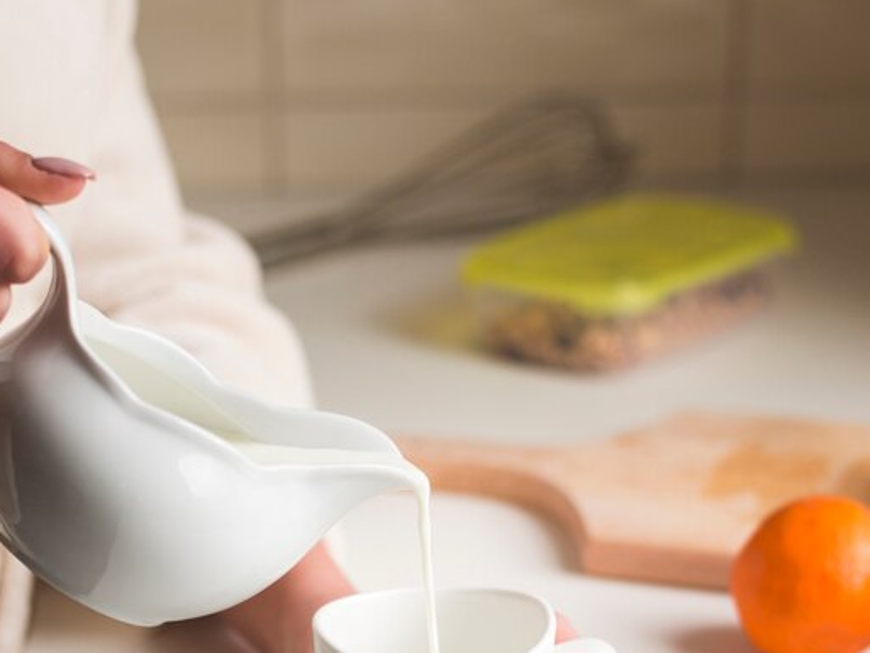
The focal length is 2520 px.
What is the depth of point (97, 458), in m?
0.815
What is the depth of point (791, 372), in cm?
132.7
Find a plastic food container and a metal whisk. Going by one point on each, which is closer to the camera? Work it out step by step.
Plastic food container: pixel (621, 279), depth: about 133.1 cm
Metal whisk: pixel (474, 182), depth: about 171.1 cm
Compare the depths: 133.1 < 171.1
Closer to the camera: plastic food container
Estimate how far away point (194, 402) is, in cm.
88.3
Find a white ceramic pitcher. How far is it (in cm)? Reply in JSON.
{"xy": [148, 463], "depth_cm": 81.6}
